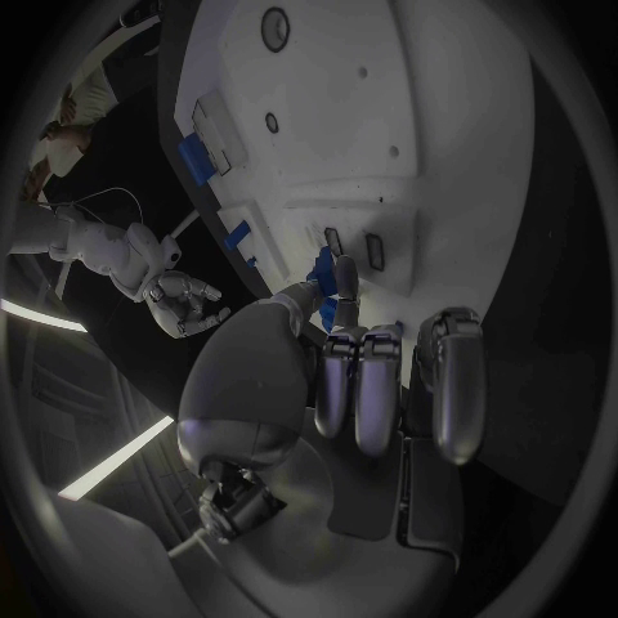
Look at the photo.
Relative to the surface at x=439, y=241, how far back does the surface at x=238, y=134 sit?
Roughly 50 mm farther from the camera.

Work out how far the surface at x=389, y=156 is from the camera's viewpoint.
63 mm, roughly.

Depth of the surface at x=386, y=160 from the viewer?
Around 65 mm.

